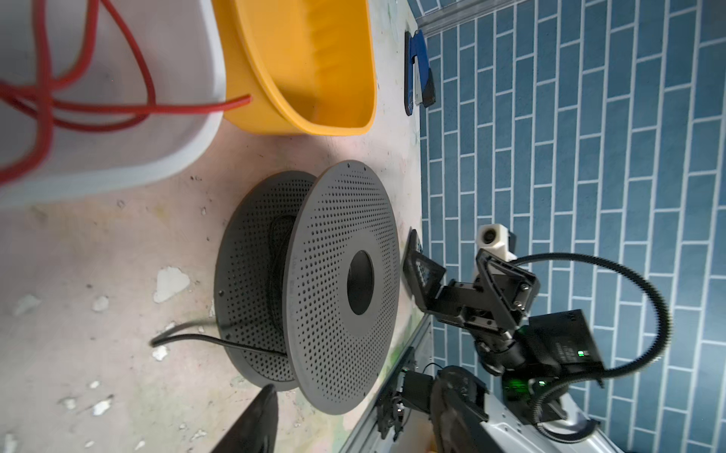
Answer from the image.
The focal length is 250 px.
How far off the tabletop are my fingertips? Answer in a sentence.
The tips are 12.5 centimetres up.

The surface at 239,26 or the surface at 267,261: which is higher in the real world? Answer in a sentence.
It's the surface at 239,26.

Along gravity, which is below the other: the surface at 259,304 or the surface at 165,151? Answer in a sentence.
It's the surface at 259,304.

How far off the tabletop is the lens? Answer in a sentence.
The camera is at 17.1 centimetres.

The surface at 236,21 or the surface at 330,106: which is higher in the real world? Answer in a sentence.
The surface at 236,21 is higher.

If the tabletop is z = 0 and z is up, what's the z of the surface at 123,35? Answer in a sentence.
It's 2.4 centimetres up.

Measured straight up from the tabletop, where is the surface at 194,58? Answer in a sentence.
Its height is 5.7 centimetres.

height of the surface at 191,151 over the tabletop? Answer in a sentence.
Its height is 6.6 centimetres.

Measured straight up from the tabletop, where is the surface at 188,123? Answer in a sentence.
It's 6.1 centimetres up.

